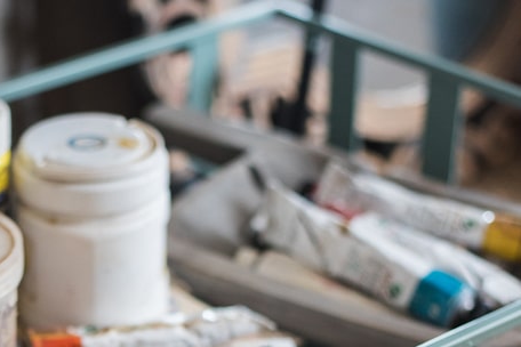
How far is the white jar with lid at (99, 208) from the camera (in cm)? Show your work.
Opposite edges: (90, 112), (91, 326)
Physical size: about 10.4 cm
Size in the image = sqrt((91 - 90)^2 + (326 - 112)^2) = 214 px
Focal length: about 2340 px
Depth = focal length * physical size / size in the image = 2340 * 10.4 / 214 = 113.7 cm
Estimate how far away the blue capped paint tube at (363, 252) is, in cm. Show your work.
Opposite edges: (260, 205), (473, 310)
Physical size: about 12.4 cm
Size in the image = sqrt((473 - 260)^2 + (310 - 205)^2) = 237 px
Depth = focal length * physical size / size in the image = 2340 * 12.4 / 237 = 122.4 cm
